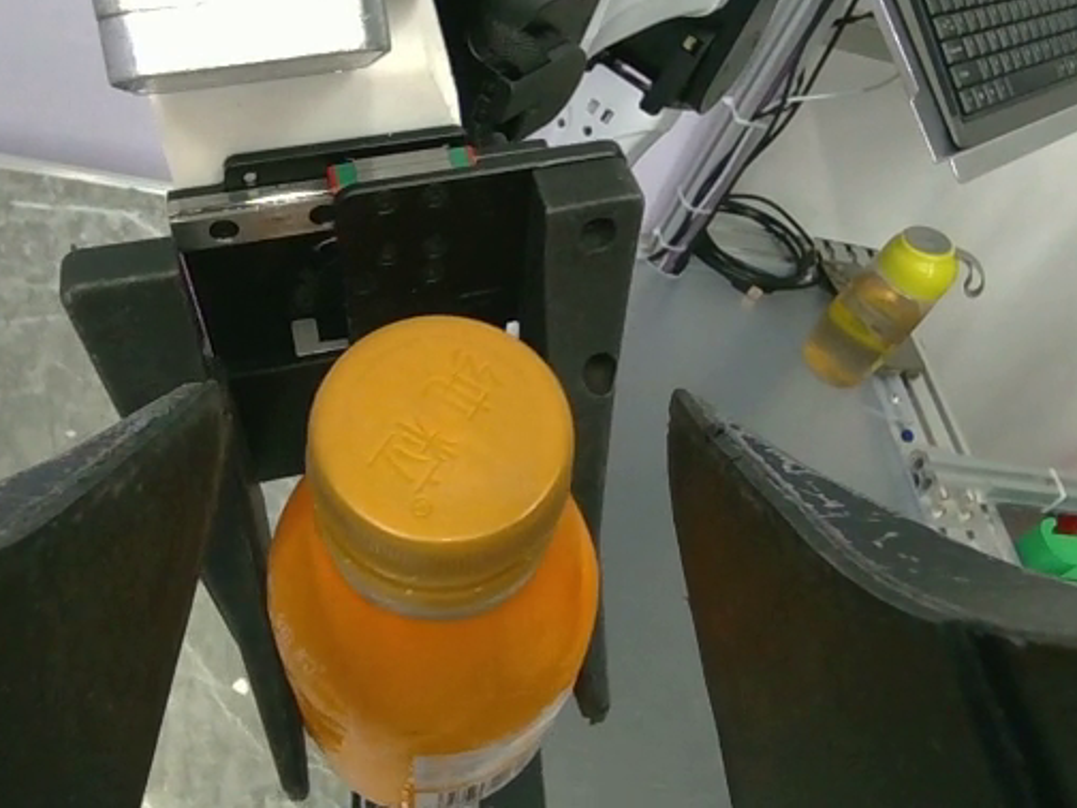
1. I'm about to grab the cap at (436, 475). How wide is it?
Close to 3.7 cm.
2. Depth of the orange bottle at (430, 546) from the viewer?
About 12.6 cm.
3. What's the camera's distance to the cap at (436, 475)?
The depth is 13.1 cm.
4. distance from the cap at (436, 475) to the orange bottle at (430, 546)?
Best guess: 1.0 cm.
